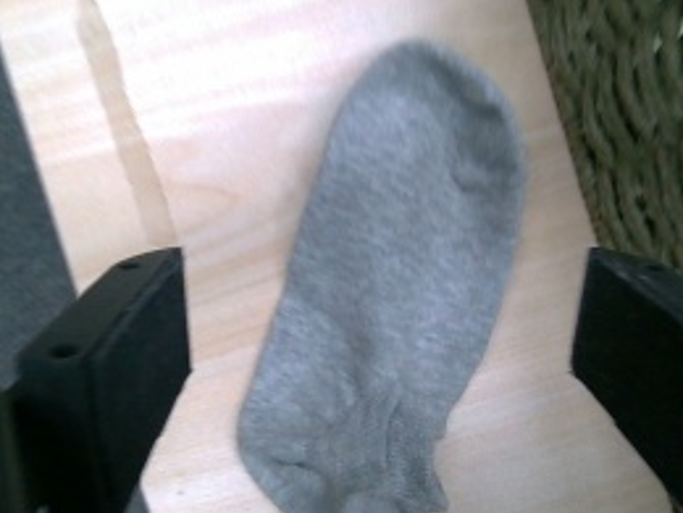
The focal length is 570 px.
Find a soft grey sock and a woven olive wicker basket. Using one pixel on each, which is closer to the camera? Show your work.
Soft grey sock: pixel (411, 224), depth ≈ 18.0 cm
Woven olive wicker basket: pixel (650, 32), depth ≈ 13.9 cm
Depths: 13.9 < 18.0
Closer to the camera: woven olive wicker basket
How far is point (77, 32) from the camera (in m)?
0.18
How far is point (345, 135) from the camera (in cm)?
17.6
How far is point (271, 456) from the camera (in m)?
0.19
